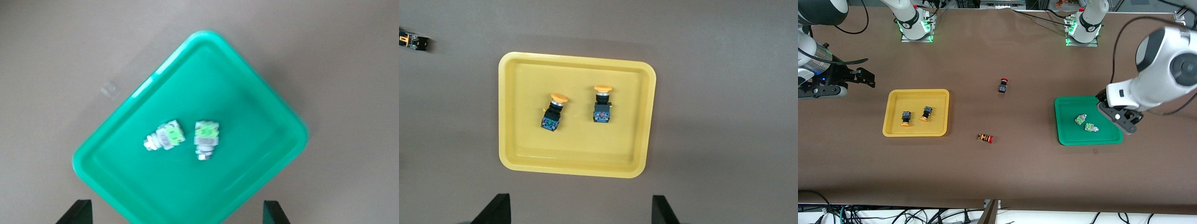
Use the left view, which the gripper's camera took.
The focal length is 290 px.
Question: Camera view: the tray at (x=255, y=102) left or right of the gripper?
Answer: Right, judging by the image.

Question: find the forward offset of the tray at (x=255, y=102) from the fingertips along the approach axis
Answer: Approximately 12.8 inches.

